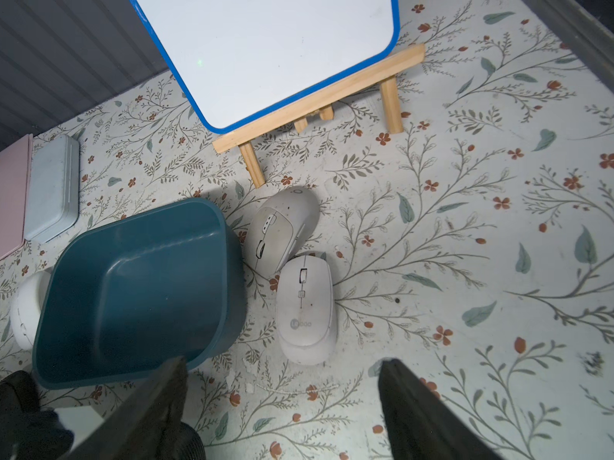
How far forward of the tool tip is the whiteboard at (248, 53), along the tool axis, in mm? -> 223 mm
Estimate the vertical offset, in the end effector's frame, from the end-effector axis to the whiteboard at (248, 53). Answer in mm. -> 114 mm up
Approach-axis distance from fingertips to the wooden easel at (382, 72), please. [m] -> 0.217 m
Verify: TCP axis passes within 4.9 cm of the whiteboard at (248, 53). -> no
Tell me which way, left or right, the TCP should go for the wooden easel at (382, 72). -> right
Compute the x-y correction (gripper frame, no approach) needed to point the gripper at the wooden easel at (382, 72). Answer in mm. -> 90 mm to the right, then 99 mm up
